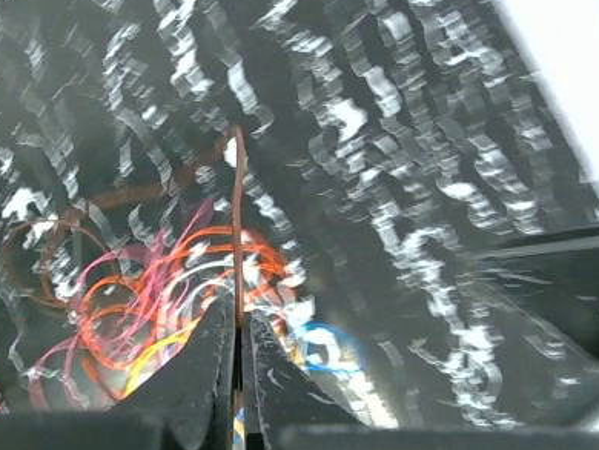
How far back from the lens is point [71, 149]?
About 19.6 inches from the camera.
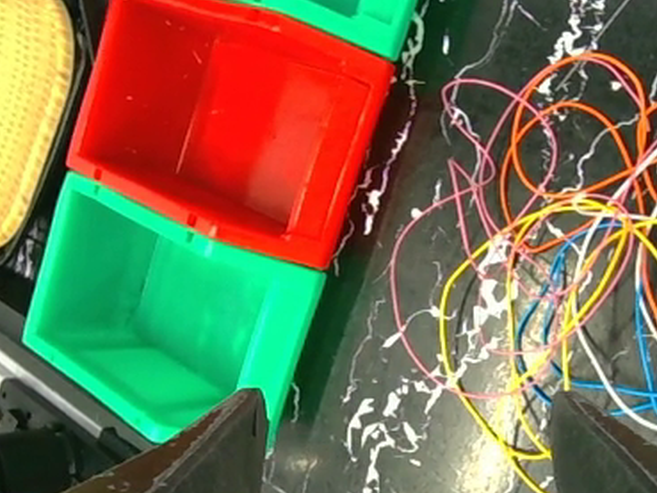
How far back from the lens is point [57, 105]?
About 20.3 inches from the camera.
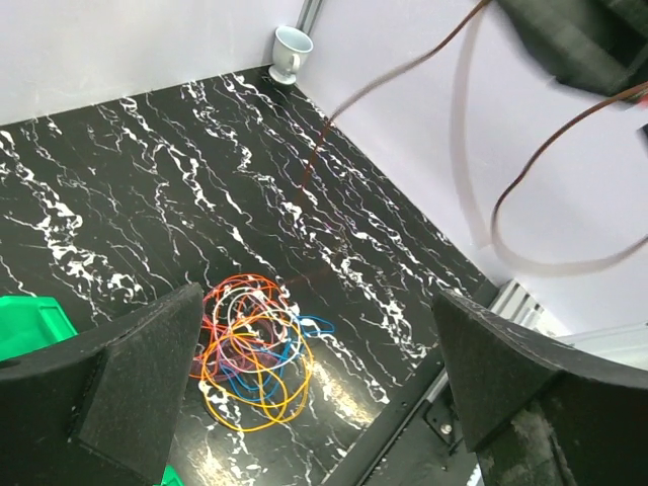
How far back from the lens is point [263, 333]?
About 22.9 inches from the camera.
